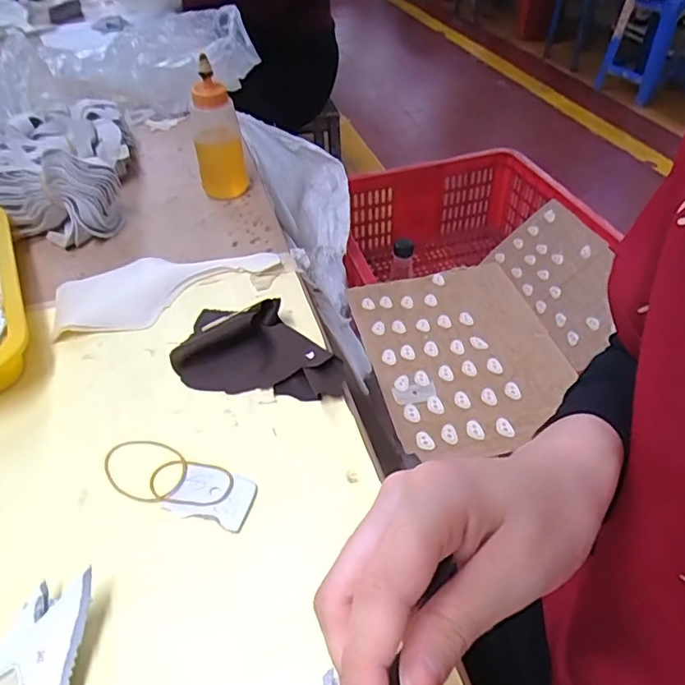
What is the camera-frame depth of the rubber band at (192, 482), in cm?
36.0
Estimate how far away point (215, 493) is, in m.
0.35
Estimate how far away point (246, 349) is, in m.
0.42
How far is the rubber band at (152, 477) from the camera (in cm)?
36.7
